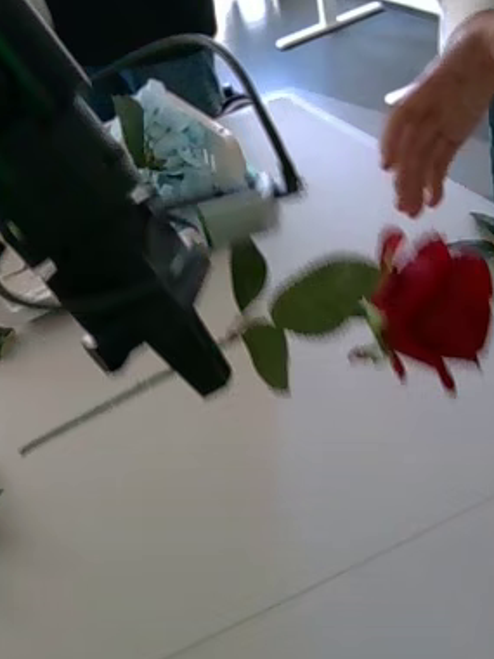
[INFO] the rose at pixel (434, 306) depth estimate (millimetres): 368
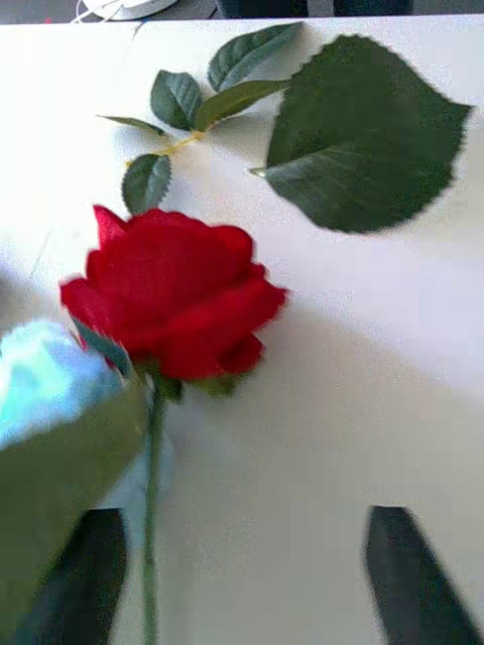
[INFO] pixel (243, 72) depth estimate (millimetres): 229
